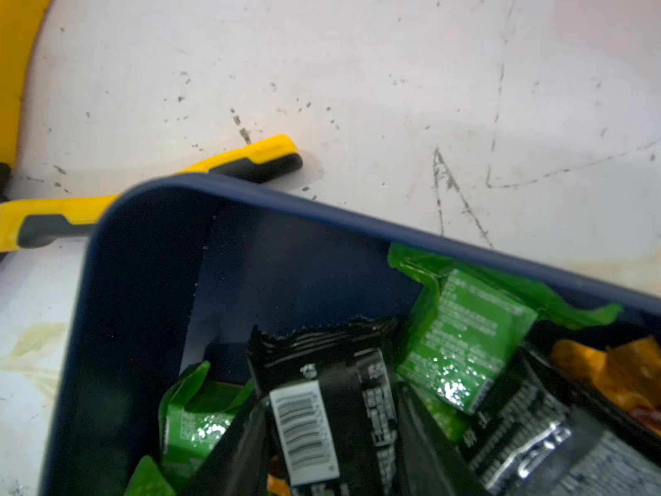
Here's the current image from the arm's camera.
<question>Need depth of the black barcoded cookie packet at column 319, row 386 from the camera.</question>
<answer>~3.1 inches</answer>
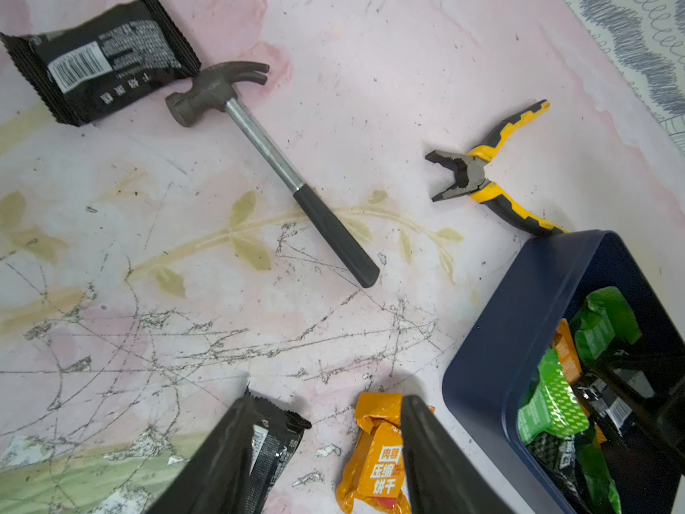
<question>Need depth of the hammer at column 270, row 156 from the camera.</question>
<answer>~7.1 inches</answer>
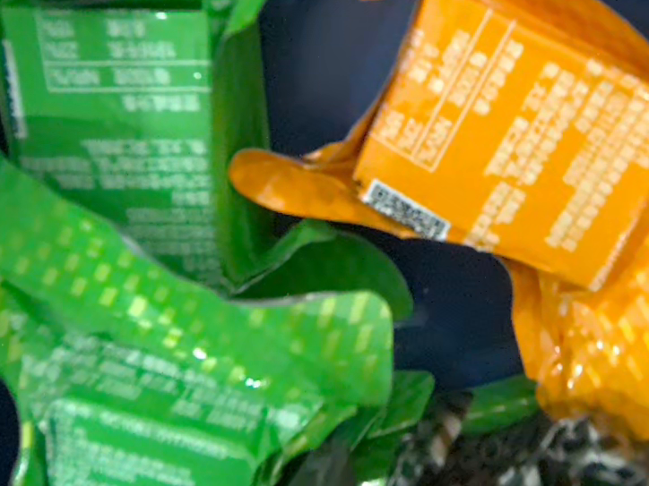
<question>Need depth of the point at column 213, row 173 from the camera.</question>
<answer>~3.7 inches</answer>
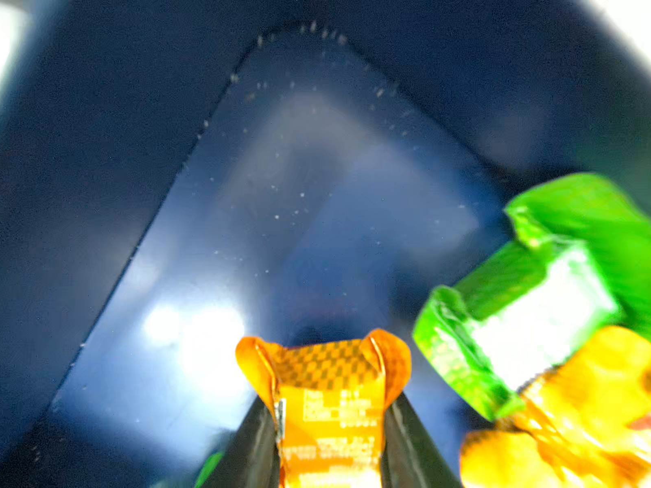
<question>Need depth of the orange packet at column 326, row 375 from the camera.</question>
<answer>~3.0 inches</answer>
